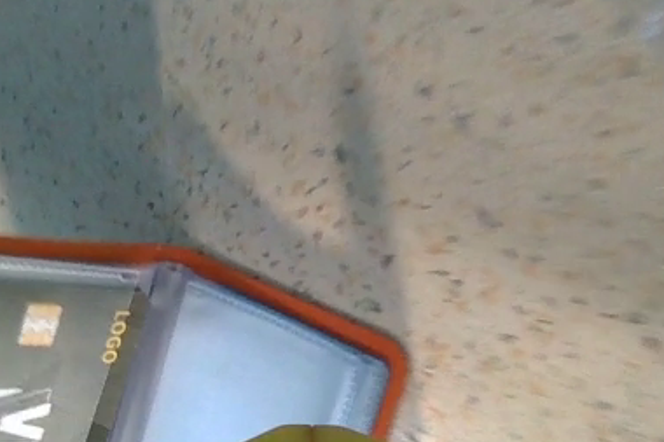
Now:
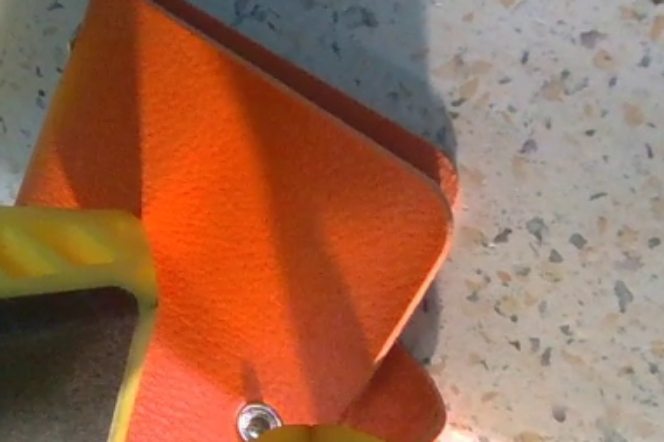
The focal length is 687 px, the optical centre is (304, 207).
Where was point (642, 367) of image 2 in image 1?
out of view
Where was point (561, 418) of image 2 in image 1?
out of view
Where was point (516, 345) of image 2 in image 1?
out of view
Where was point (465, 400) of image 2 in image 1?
out of view
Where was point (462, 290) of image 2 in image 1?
out of view
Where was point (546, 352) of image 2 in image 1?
out of view
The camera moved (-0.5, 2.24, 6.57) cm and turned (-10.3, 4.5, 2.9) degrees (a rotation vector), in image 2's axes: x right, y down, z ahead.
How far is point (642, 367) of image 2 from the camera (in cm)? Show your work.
Same point in image 1: out of view, so can't triangulate
Depth ≈ 9.8 cm
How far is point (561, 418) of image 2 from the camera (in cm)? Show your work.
Same point in image 1: out of view, so can't triangulate
Depth ≈ 10.4 cm
